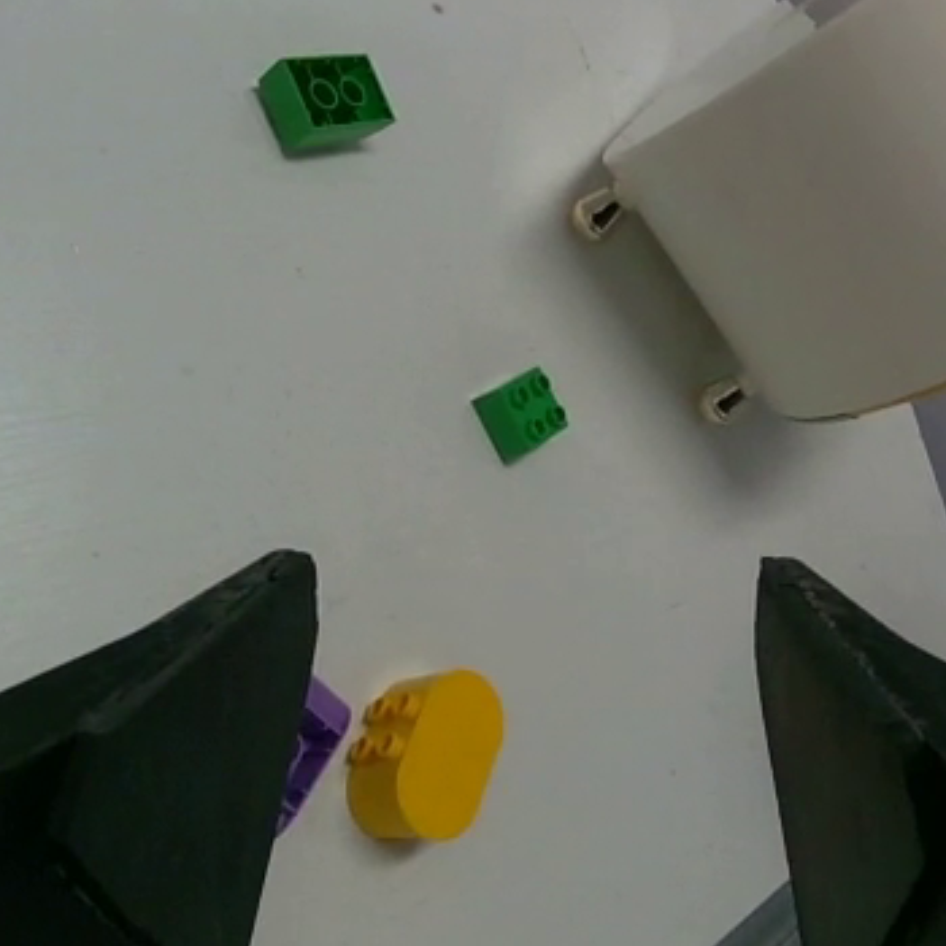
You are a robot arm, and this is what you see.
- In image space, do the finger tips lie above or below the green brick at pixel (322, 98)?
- Below
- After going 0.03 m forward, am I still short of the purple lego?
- Yes
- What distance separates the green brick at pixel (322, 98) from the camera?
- 0.441 m
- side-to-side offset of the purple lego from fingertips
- 0.078 m left
